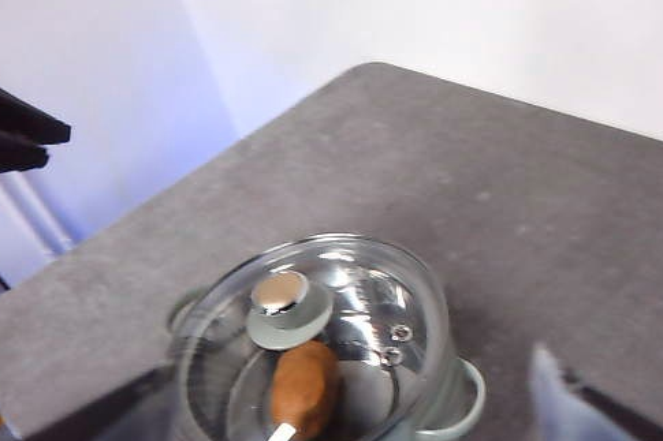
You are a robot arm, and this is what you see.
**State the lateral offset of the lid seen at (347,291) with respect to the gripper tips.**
1cm to the left

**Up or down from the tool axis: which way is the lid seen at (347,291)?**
Down

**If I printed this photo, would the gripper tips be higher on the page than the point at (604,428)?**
Yes

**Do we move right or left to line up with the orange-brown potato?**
Left

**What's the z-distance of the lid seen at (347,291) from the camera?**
58cm

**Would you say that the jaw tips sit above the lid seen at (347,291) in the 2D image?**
No

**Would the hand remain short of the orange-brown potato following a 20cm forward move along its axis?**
Yes

